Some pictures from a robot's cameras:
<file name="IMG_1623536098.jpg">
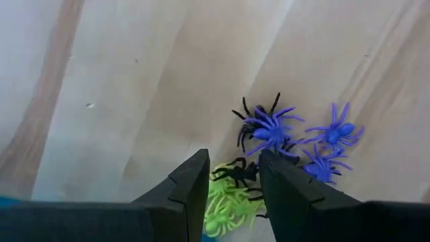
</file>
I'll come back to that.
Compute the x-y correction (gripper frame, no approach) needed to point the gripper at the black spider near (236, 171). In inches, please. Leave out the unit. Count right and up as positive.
(0.1, -0.5)

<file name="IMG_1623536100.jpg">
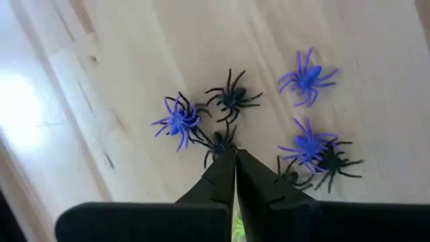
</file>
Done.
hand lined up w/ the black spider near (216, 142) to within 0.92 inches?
Yep

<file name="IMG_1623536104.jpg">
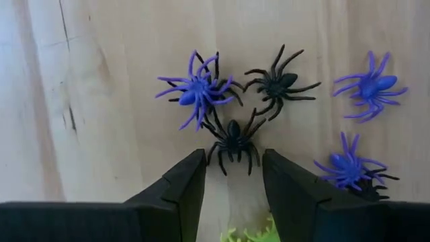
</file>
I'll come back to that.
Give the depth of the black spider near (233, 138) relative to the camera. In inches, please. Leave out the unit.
4.2

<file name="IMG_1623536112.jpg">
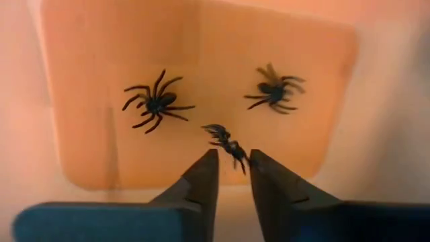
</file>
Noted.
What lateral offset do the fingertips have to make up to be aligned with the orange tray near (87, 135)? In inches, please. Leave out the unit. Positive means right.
-3.1

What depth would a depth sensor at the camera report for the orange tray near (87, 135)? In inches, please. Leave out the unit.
4.6

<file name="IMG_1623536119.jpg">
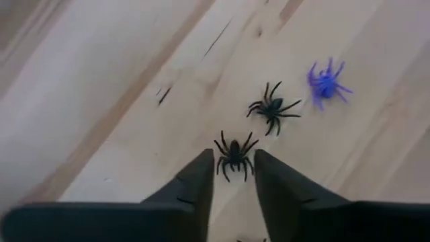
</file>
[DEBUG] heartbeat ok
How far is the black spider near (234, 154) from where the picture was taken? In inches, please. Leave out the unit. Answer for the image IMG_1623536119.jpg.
5.6

